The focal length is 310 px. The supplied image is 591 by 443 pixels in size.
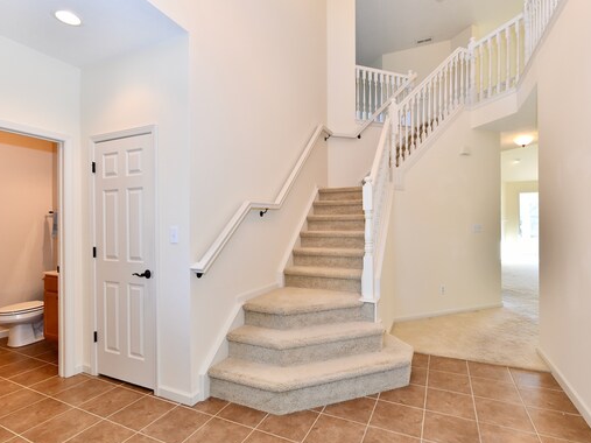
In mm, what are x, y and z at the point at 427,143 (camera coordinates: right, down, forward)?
(1847, -1075, 4293)

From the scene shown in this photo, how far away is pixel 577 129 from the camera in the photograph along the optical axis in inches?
84.8

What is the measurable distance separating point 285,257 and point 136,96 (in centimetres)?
205

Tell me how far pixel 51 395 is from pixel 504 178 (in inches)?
480

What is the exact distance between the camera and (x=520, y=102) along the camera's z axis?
3.75 meters

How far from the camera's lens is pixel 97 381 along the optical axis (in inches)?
106

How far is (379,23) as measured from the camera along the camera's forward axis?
20.7 feet

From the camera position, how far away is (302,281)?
331cm

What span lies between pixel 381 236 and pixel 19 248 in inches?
173

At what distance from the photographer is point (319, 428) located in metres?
1.99

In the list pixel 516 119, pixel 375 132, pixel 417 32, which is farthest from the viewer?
pixel 417 32

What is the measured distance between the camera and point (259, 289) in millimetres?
3043

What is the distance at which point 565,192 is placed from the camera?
235 cm

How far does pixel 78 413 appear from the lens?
2.24m

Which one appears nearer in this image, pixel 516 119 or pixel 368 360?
pixel 368 360

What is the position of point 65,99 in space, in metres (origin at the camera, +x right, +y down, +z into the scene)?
(-2.00, -1.06, 2.83)

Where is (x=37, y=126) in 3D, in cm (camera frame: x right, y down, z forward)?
(-211, -77, 266)

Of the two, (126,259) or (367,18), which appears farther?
(367,18)

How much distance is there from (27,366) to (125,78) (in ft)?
9.27

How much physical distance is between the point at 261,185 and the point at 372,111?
10.8 feet

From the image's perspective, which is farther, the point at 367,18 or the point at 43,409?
the point at 367,18

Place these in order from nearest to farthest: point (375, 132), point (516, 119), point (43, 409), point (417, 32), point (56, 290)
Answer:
point (43, 409)
point (56, 290)
point (516, 119)
point (375, 132)
point (417, 32)

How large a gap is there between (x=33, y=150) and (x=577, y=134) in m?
5.71
